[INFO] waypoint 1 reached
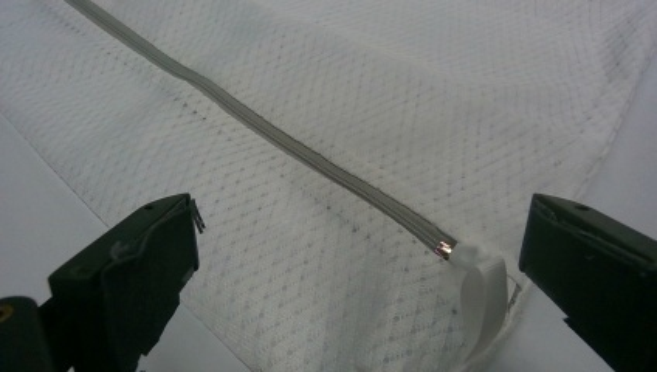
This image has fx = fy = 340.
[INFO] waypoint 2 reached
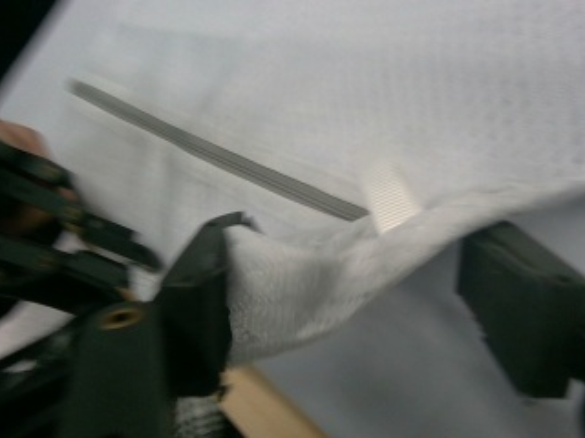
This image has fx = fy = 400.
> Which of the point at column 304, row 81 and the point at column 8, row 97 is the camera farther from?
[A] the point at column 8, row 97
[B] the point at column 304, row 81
[A]
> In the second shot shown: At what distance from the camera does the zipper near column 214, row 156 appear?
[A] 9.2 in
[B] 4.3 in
[A]
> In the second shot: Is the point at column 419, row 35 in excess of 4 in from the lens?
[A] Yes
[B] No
[A]
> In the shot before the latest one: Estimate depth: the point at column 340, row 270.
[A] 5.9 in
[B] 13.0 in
[A]
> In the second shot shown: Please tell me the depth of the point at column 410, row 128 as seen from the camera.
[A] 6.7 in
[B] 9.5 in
[A]
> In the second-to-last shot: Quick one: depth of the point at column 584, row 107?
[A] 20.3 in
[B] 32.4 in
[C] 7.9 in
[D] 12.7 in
[C]
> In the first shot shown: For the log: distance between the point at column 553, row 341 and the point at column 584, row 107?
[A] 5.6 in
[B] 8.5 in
[A]
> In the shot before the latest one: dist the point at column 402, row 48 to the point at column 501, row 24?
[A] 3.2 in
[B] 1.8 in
[A]
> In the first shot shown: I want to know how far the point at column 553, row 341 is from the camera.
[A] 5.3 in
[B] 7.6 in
[A]
